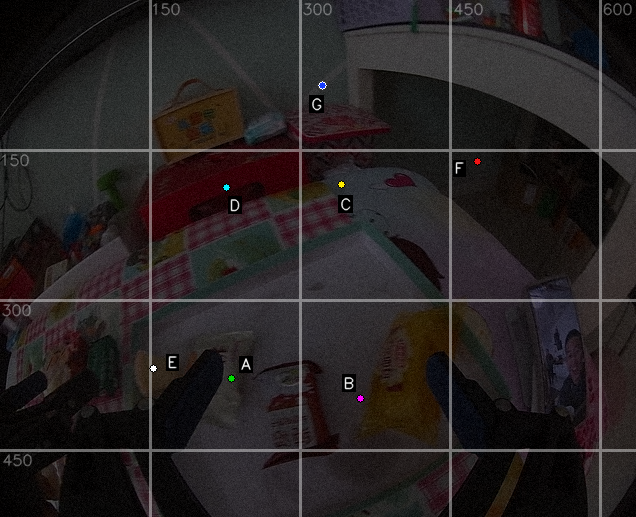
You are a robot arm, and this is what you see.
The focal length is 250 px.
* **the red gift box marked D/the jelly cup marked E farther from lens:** red gift box
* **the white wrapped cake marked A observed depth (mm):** 183
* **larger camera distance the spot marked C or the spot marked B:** spot marked C
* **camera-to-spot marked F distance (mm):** 992
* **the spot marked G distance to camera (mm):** 537
